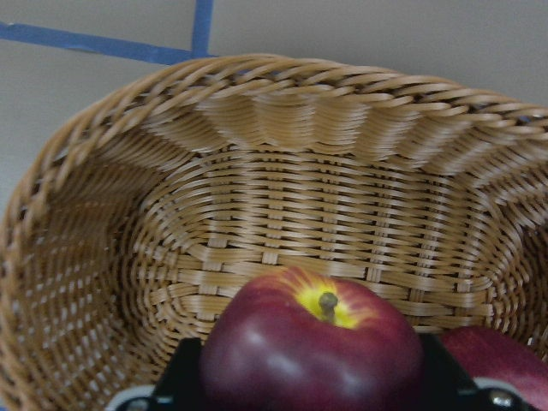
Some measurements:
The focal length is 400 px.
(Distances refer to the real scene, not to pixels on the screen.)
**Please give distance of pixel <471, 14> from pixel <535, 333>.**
8 in

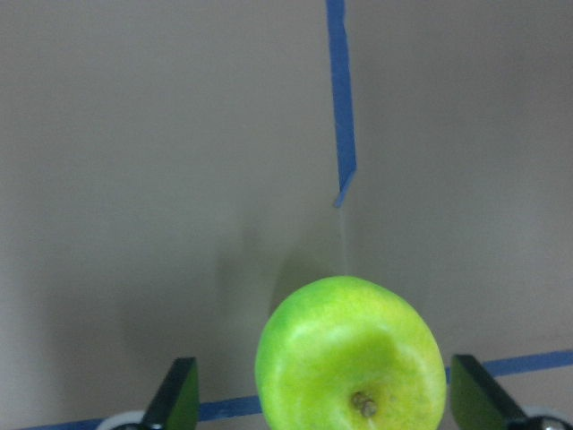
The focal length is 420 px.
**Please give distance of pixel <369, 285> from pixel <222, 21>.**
6 in

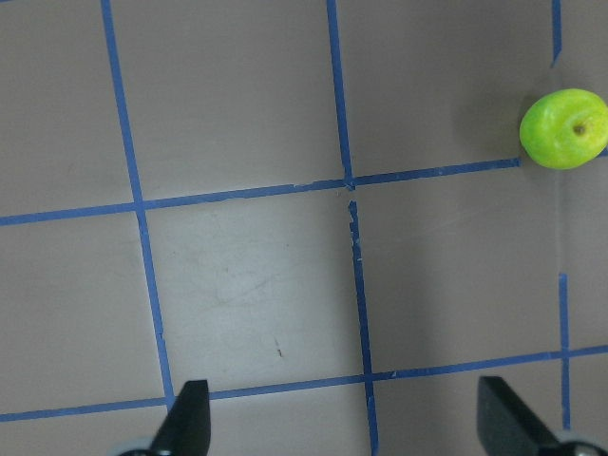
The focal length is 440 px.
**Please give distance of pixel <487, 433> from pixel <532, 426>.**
1 in

